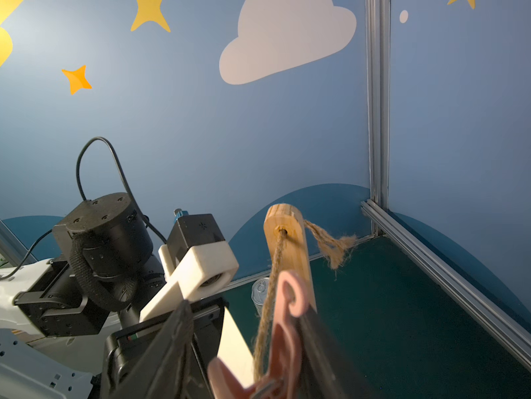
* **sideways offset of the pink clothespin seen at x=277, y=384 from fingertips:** 1.4 centimeters right
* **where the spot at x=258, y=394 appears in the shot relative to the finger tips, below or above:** below
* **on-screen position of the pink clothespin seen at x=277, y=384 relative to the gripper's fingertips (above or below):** below
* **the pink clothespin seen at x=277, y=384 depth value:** 8.0 centimeters
